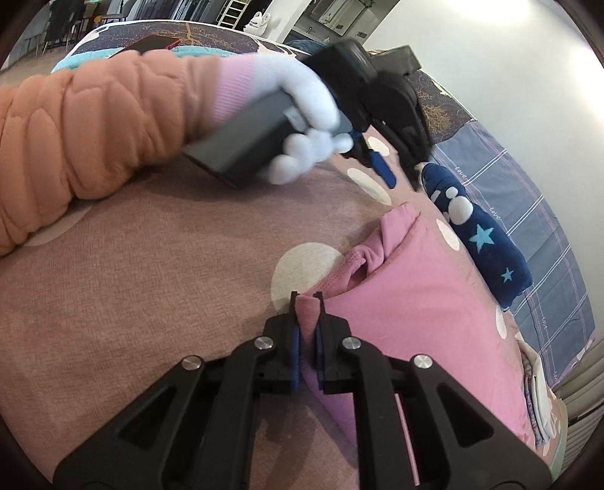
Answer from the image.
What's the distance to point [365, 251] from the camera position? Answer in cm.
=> 15.1
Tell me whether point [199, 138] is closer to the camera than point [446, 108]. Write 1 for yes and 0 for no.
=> 1
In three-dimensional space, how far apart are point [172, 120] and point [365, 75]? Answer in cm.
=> 11.6
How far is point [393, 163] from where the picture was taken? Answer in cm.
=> 51.6
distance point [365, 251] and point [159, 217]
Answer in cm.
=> 12.6
